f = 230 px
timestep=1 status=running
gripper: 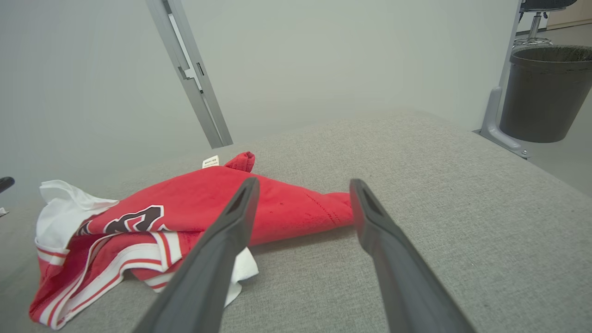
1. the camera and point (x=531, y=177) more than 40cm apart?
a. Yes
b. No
b. No
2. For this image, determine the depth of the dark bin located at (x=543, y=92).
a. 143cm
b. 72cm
b. 72cm
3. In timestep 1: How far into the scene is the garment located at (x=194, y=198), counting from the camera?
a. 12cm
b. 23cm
b. 23cm
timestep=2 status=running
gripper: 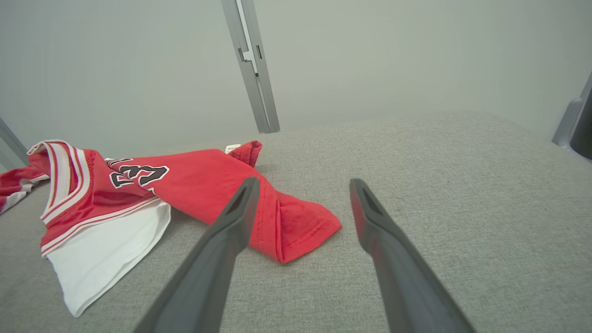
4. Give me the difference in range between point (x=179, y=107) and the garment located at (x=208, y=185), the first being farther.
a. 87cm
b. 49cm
b. 49cm
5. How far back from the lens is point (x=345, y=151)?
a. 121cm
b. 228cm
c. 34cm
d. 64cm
c. 34cm
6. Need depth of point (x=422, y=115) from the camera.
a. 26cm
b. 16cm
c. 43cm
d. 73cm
c. 43cm
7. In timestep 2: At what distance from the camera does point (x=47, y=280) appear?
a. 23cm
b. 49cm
a. 23cm
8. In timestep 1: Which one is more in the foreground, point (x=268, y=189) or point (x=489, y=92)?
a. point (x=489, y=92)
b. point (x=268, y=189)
b. point (x=268, y=189)
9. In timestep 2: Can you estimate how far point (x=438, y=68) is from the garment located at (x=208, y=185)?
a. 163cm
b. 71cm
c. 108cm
b. 71cm
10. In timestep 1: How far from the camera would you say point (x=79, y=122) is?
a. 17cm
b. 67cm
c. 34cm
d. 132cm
b. 67cm
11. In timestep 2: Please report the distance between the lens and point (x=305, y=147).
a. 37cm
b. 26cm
a. 37cm
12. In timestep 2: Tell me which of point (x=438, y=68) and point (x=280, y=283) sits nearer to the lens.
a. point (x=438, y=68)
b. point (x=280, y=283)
b. point (x=280, y=283)
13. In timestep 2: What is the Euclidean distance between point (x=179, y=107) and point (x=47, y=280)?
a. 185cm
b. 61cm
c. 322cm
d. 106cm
b. 61cm
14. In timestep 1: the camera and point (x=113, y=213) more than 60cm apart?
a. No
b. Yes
a. No
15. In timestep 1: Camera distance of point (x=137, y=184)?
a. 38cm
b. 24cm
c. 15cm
a. 38cm
